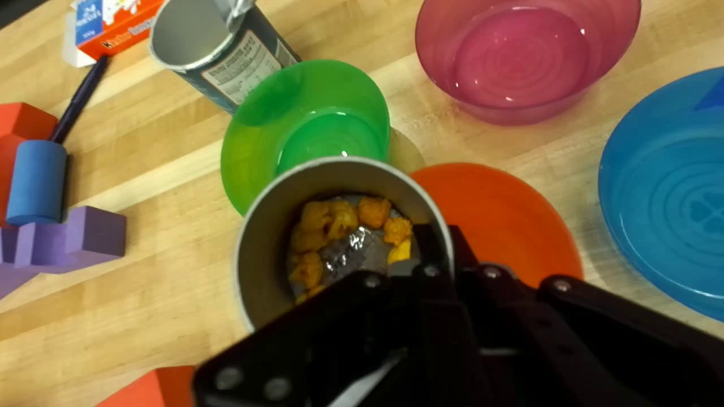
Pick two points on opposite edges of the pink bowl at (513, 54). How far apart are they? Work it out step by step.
Physical size ≈ 11.1 cm
Edge pixels: (421, 62), (616, 62)
Size in pixels = 616 - 421 = 195 px
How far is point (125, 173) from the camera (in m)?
0.378
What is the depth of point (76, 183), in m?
0.397
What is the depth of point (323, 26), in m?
0.353
